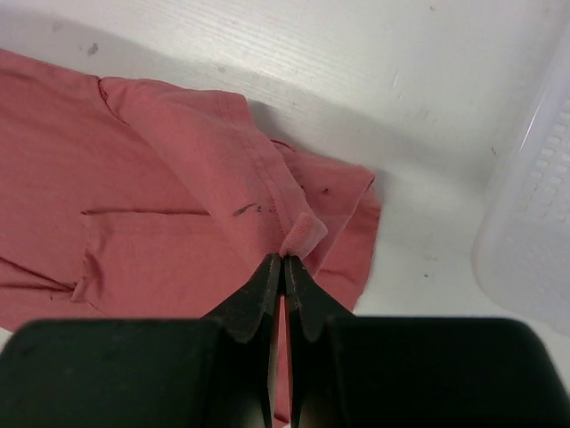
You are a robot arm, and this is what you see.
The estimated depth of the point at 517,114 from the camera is 27 cm.
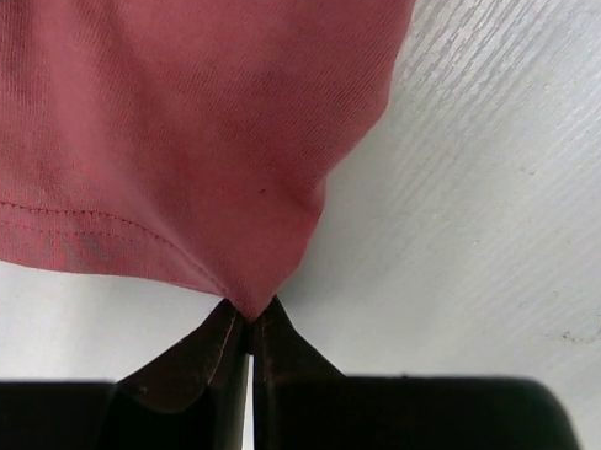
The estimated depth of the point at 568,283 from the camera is 14 cm.
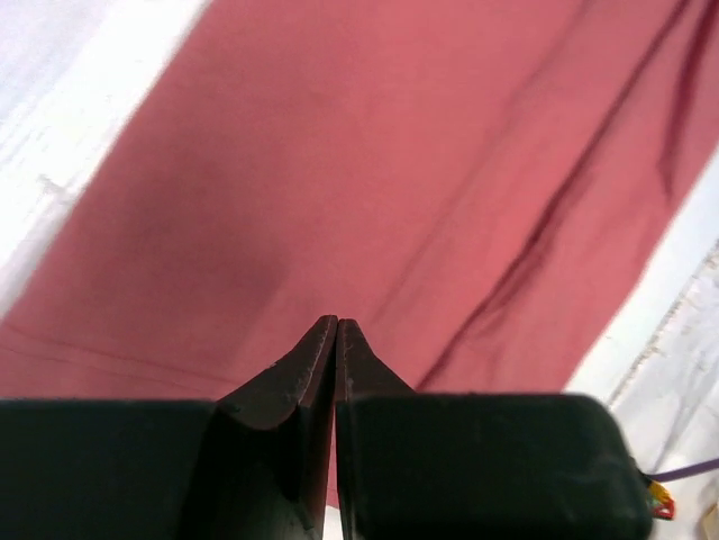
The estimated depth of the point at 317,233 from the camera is 19 cm.
